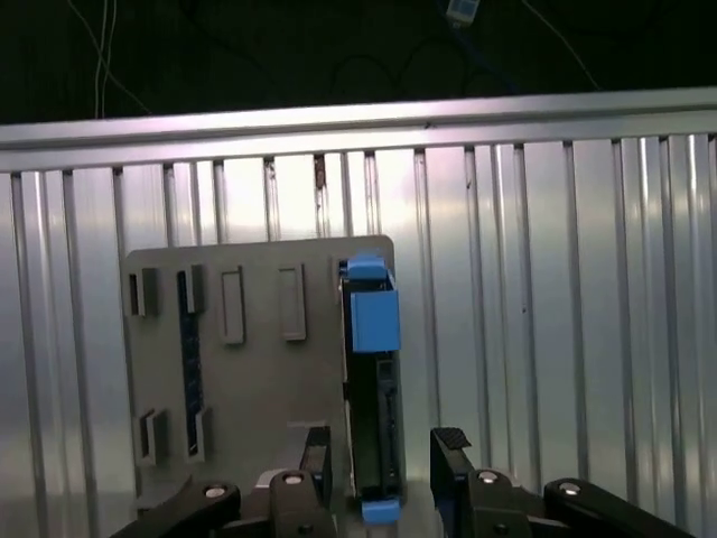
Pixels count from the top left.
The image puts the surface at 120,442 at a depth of 353 millimeters.
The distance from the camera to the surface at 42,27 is 1170 millimeters.
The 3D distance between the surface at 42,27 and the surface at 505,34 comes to 1236 millimeters.
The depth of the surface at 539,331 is 357 millimeters.
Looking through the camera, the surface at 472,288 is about 357 millimeters away.
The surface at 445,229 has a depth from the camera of 355 millimeters.
